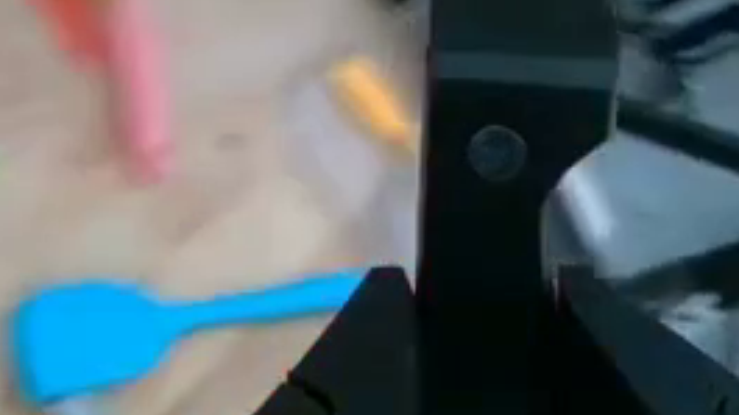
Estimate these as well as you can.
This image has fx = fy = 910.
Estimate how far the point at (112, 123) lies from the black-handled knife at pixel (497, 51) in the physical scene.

about 32.1 centimetres

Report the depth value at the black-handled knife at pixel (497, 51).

about 8.7 centimetres

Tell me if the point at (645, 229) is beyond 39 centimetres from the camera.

yes

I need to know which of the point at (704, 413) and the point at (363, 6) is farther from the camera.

the point at (363, 6)

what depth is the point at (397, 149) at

about 55.9 centimetres

